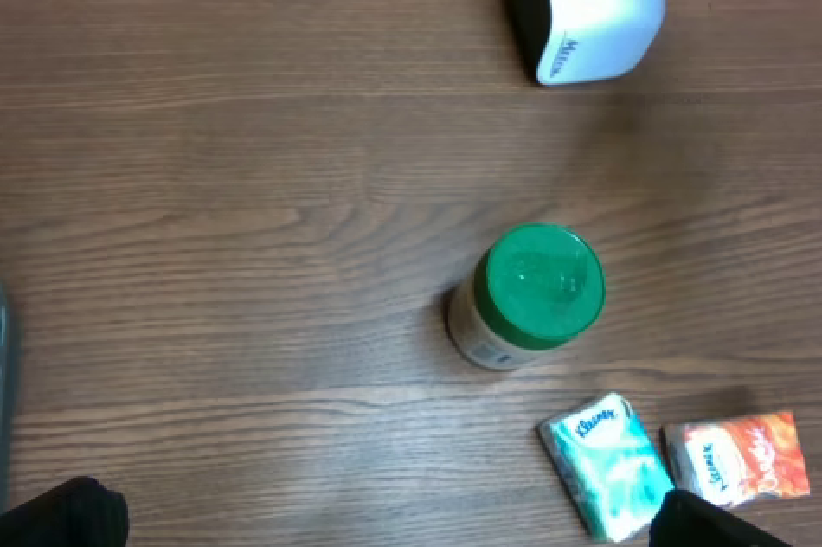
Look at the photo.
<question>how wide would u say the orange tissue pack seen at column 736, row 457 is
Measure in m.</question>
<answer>0.049 m</answer>
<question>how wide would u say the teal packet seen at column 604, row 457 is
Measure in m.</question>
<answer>0.056 m</answer>
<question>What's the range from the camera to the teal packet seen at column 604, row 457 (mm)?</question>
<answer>326 mm</answer>
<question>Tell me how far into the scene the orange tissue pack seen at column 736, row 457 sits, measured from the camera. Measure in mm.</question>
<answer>334 mm</answer>
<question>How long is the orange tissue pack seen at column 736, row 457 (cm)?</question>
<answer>7.8 cm</answer>
